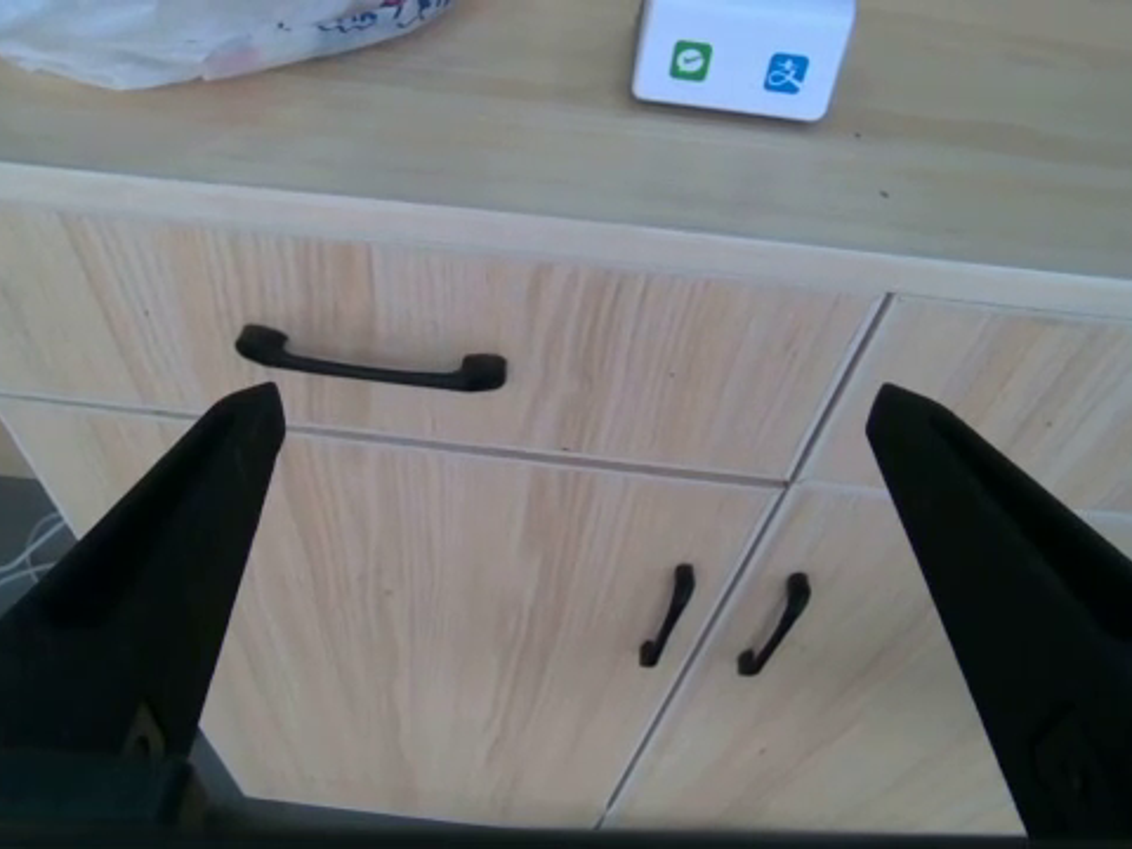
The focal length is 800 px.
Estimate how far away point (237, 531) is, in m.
0.111
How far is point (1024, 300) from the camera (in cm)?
32.5
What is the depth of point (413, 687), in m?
0.678
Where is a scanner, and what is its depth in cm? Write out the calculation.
Location: (744, 55)
Opposite edges: (635, 61), (843, 61)
Size in the image = 843 - 635 = 208 px
True size ~ 9.4 cm
Depth = focal length * true size / size in the image = 800 * 9.4 / 208 = 36.2 cm
